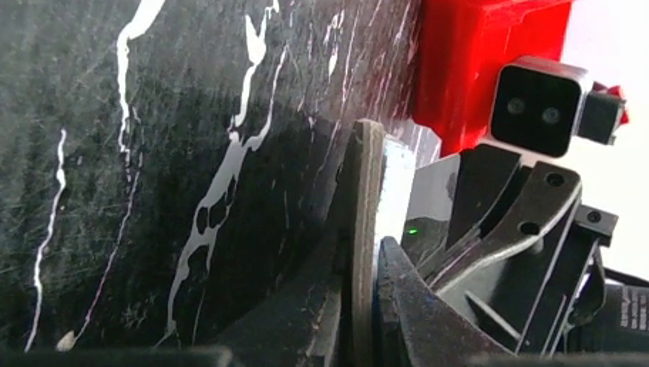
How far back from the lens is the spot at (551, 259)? 25.3 cm
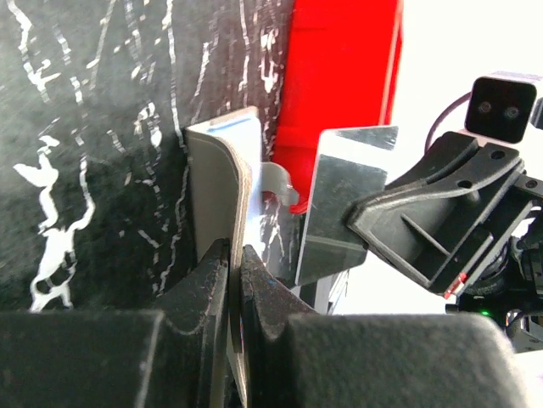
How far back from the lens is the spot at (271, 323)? 7.0 cm
